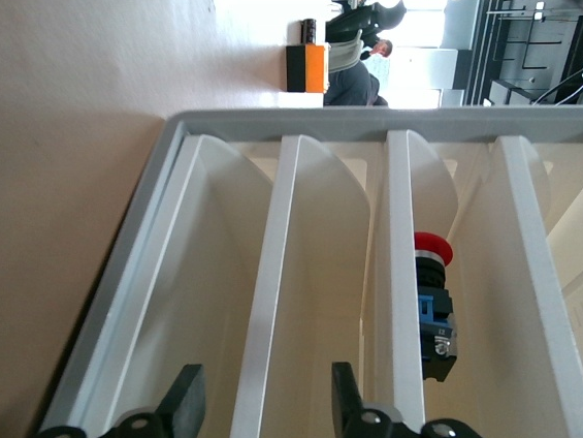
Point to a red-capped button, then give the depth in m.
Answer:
(432, 290), 0.210 m

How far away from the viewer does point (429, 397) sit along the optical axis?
0.769ft

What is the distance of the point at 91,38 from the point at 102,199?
0.08m

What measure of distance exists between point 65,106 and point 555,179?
0.959 ft

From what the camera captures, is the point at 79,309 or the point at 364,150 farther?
the point at 364,150

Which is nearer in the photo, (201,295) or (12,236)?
(12,236)

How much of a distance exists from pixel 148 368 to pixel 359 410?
138 millimetres

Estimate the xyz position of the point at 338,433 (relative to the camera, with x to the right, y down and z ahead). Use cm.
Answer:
(1.6, 7.1, 12.9)

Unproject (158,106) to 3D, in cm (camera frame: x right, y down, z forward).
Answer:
(-8.5, -7.1, 25.8)

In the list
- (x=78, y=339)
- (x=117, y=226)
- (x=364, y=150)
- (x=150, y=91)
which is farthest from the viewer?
(x=364, y=150)

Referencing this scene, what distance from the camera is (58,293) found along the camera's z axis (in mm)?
176

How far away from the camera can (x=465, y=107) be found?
250mm

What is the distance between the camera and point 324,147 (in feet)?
0.88

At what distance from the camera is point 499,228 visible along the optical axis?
0.23 meters

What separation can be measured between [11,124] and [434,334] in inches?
7.94

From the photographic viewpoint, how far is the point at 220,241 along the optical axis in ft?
1.02

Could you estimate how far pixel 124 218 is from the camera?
8.88 inches

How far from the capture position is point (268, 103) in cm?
57.1
